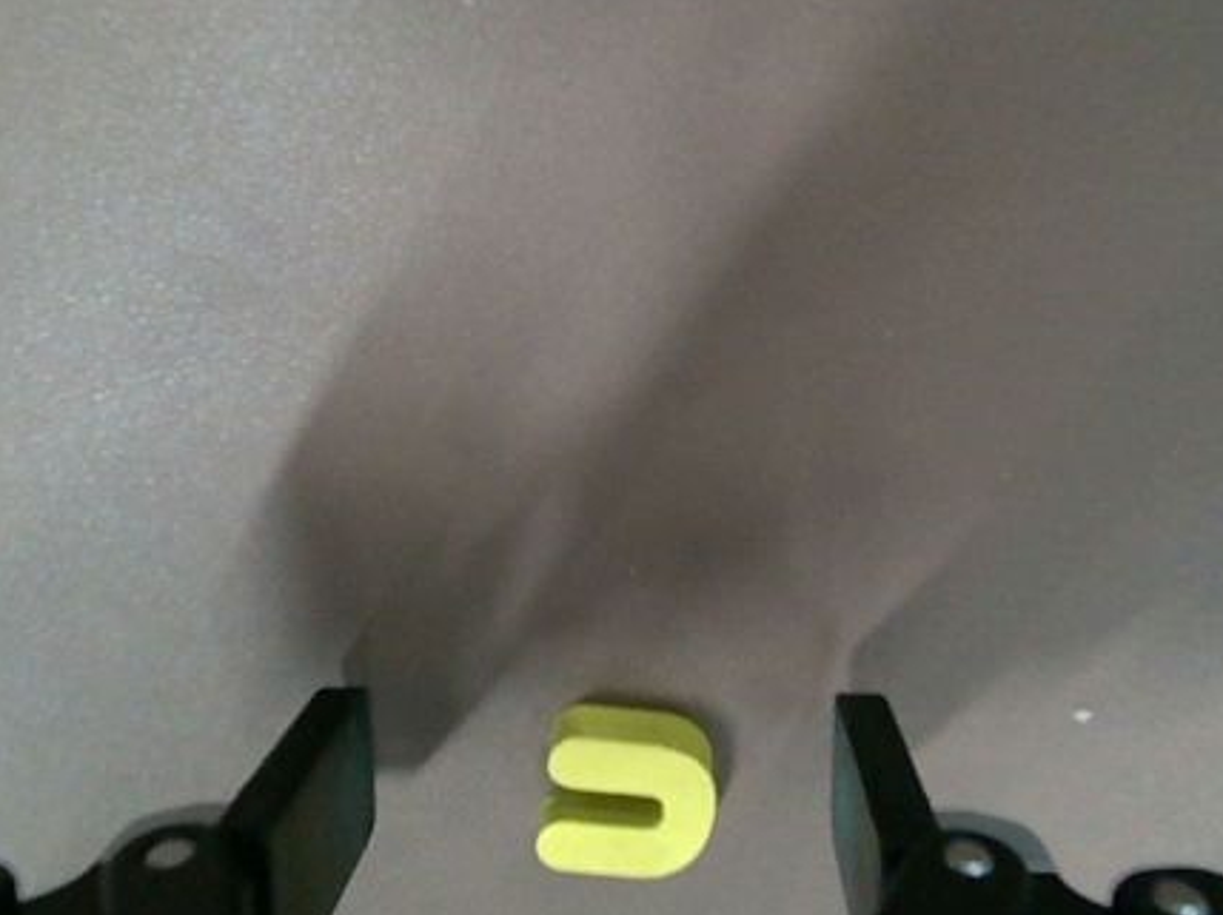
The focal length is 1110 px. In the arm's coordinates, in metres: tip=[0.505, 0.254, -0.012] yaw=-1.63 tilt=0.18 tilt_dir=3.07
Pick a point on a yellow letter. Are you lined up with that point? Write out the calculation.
Yellow letter: pixel (628, 813)
Where the gripper would land: (609, 742)
Offset right in the picture ≈ 0.002 m
Offset up in the picture ≈ -0.005 m
Picture right, in the arm's axes = (cos(yaw), sin(yaw)) = (cos(-1.63), sin(-1.63)) = (-0.059, -0.998)
Picture up, in the arm's axes = (-sin(yaw), cos(yaw)) = (0.998, -0.059)
Move = offset right × picture right + offset up × picture up = 0.002 × (-0.059, -0.998) + (-0.005) × (0.998, -0.059) = (-0.005, -0.002) m
New position = tip + move = (0.505, 0.254) + (-0.005, -0.002) = (0.500, 0.252) m
Length of the move = √((-0.005)² + (-0.002)²) = 0.005 m
Lined up (within 0.02 m)? 0.005 < 0.02, so yes
